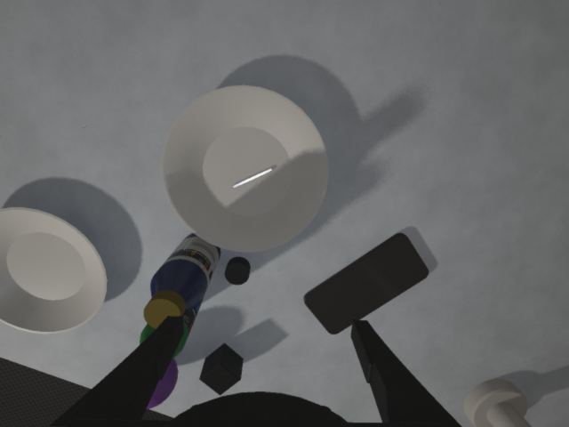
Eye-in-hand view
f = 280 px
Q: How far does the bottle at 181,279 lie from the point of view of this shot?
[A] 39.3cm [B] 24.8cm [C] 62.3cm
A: [B]
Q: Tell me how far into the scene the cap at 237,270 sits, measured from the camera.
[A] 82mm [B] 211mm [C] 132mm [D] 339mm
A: [D]
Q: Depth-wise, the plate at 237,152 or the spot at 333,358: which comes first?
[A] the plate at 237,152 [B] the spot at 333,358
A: [A]
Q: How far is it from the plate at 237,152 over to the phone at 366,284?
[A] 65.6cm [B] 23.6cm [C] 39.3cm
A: [B]
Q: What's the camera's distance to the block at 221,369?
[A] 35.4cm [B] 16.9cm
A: [A]
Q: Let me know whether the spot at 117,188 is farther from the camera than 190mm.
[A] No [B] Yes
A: [B]
